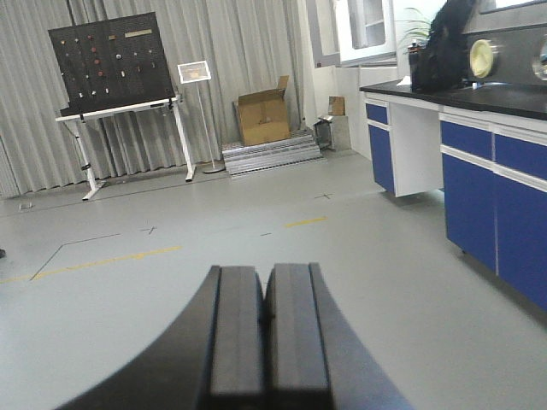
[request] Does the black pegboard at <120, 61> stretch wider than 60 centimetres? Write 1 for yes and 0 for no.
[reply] 1
